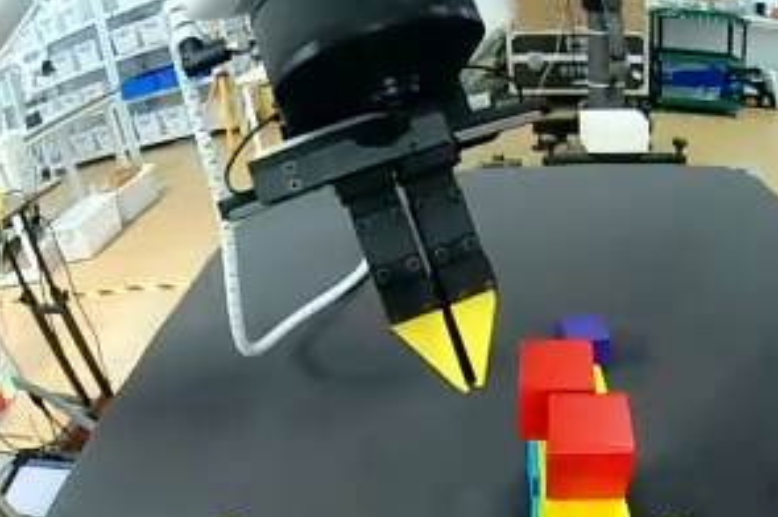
What's the camera depth reading for the red cube @ (589, 449)? Report lengths in m. Answer: 0.187 meters
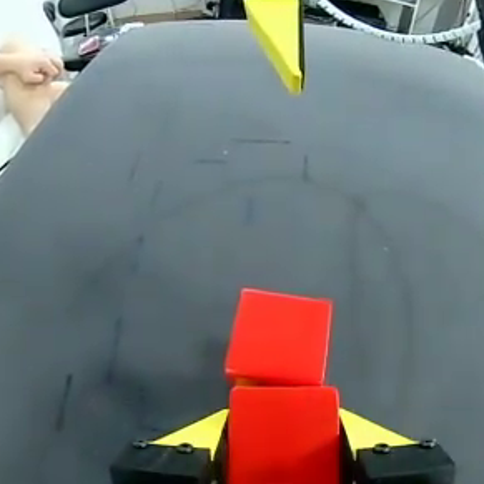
What's the camera depth reading for the red cube @ (278, 341)? Report lengths in m. Answer: 0.111 meters
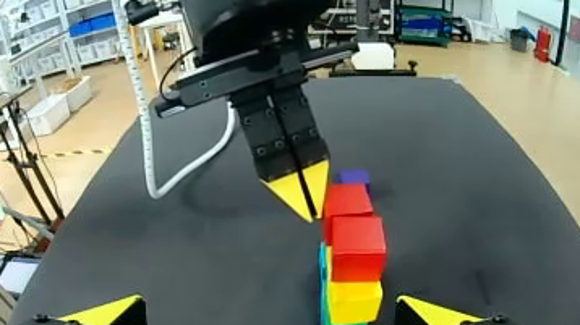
What's the camera depth reading for the red cube @ (357, 246)? Report lengths in m. Answer: 0.190 meters
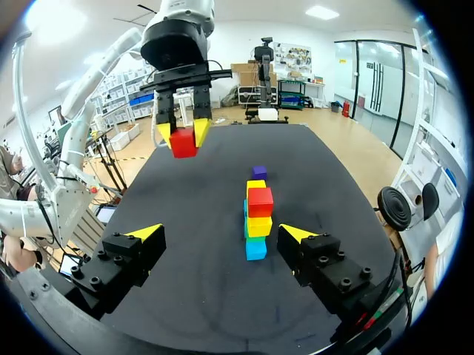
What's the camera depth reading for the blue cube @ (255, 249)? Report lengths in m. Answer: 0.220 meters
